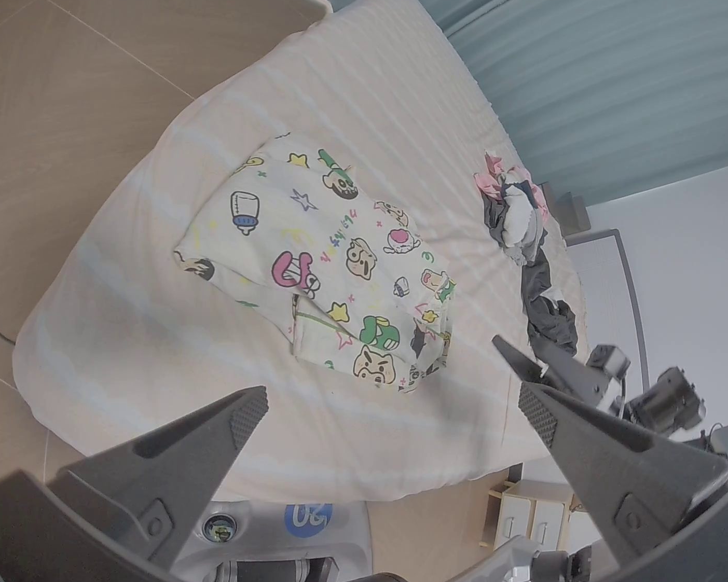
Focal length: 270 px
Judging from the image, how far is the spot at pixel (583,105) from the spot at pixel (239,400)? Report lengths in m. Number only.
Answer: 1.933
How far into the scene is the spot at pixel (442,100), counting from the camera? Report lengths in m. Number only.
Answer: 0.613
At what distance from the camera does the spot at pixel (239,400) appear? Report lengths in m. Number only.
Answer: 0.083
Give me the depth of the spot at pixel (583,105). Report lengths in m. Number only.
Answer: 1.014
